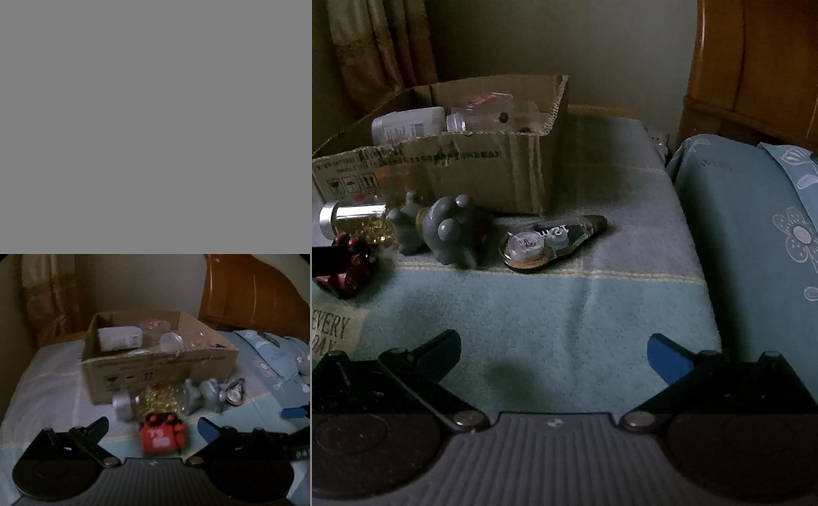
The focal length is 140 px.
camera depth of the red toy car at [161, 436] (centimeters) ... 14.0
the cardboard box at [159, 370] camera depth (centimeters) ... 19.0
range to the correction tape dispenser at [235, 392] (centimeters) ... 22.9
